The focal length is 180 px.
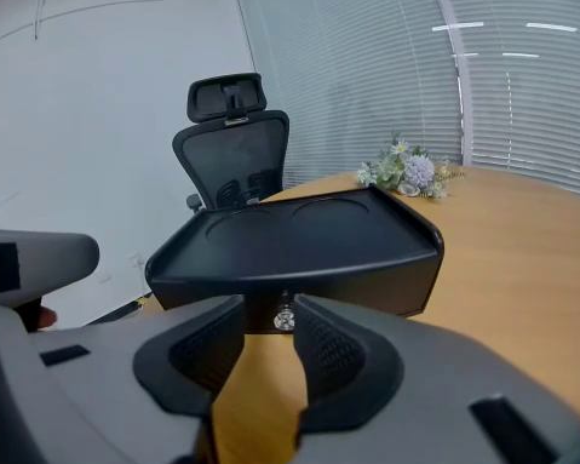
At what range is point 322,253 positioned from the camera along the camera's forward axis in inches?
5.36

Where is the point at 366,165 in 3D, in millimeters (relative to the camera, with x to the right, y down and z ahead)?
(197, -163, 435)

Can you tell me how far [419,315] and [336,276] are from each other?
0.306 ft

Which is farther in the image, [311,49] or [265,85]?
[265,85]

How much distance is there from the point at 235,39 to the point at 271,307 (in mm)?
1642

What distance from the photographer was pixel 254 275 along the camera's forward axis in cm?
12.6

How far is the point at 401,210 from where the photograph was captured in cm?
15.9

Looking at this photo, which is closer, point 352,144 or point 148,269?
point 148,269

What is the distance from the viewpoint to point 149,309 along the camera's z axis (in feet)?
0.584

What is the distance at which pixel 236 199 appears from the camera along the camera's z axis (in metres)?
0.853

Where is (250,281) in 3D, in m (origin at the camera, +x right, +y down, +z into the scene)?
(-0.027, 0.035, 0.124)

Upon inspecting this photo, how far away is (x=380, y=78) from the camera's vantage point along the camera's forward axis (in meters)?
0.565

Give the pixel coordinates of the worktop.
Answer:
(551,262)

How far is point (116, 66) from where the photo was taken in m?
0.513

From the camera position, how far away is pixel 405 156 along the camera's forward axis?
0.323 meters

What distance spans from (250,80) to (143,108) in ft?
2.507

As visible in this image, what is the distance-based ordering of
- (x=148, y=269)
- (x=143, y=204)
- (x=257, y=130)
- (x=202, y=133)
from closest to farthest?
(x=148, y=269)
(x=202, y=133)
(x=257, y=130)
(x=143, y=204)

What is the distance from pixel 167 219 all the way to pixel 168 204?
10.9 centimetres
